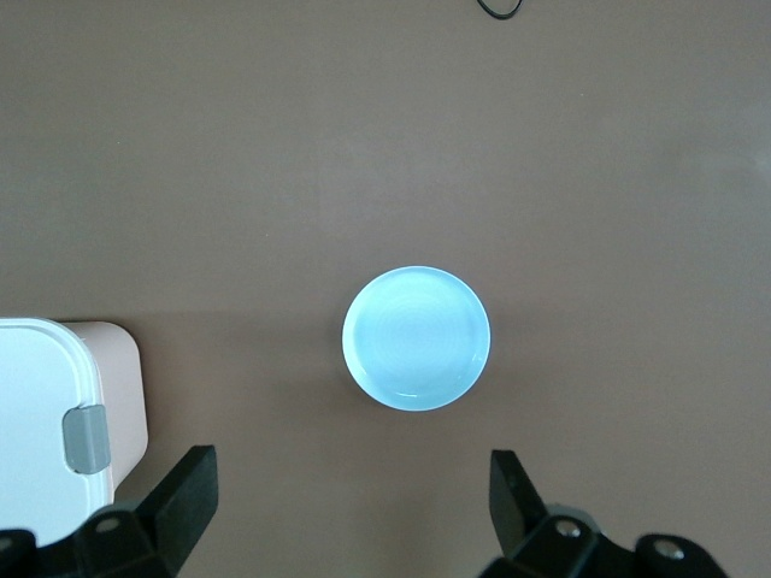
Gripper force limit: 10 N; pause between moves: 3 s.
How far should the end effector advance along its axis to be level with the light blue plate at (416, 337)? Give it in inches. Format: JSON
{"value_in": 16.8}
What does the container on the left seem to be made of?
It seems to be made of plastic.
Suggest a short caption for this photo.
Robot gripper above a tabletop
Tool tip moves 20 in along its heading. Still short of the white lidded box at (37, 408) afterwards? Format: JSON
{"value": false}
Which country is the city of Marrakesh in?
Marrakesh is in Morocco.
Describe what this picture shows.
A round pale blue dish sits on a plain brownish-grey surface, with a white lidded container to the left and two black gripper fingers at the bottom edge.
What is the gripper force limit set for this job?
The gripper force limit is 10 N.
